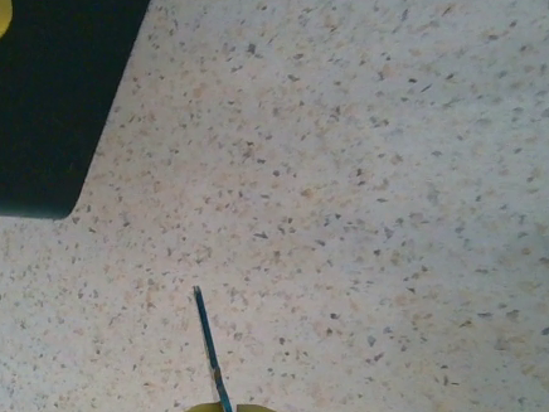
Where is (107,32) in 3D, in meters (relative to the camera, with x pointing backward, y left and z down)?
(-0.202, 0.068, -0.071)

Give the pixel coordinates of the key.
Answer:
(209, 347)

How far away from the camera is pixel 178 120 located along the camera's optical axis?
0.651 ft

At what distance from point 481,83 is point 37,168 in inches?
6.47

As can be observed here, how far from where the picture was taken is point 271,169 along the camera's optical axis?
17.9 centimetres

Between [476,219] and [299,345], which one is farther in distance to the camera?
[299,345]

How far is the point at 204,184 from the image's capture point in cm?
19.1

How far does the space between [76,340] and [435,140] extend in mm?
173

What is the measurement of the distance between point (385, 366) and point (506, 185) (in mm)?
64

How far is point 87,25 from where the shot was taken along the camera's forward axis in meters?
0.19

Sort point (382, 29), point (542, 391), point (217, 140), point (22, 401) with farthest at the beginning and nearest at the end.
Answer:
1. point (22, 401)
2. point (217, 140)
3. point (382, 29)
4. point (542, 391)

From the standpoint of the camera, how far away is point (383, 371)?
155 millimetres

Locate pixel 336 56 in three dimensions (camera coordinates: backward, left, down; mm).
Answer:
(-171, -20, -49)

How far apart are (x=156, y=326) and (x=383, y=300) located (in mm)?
93

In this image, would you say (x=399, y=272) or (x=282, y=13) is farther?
(x=282, y=13)

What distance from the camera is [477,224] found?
0.485ft

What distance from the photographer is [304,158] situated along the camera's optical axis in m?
0.17

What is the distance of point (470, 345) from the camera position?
5.73 inches
